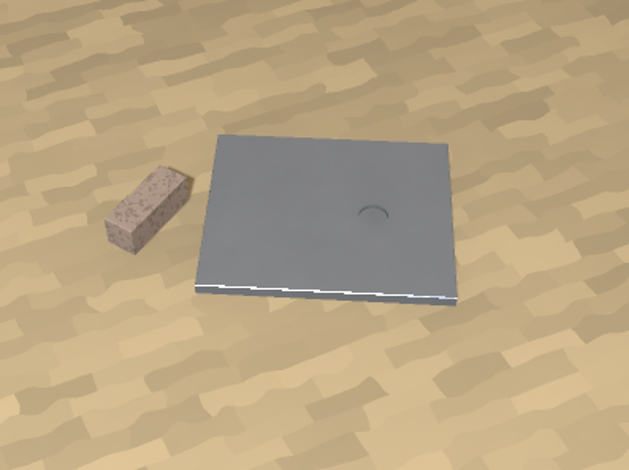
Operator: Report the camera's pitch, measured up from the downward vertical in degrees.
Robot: 42
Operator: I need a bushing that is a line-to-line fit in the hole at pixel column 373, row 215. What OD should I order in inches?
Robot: 0.8
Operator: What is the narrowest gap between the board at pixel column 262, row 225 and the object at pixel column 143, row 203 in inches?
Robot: 0.6
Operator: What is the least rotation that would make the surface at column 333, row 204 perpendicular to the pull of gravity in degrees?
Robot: 0
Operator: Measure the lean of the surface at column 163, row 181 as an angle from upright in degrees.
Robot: 90
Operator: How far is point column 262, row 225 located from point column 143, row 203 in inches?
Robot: 3.2
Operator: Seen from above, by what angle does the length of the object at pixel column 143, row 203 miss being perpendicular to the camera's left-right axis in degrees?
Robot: 30
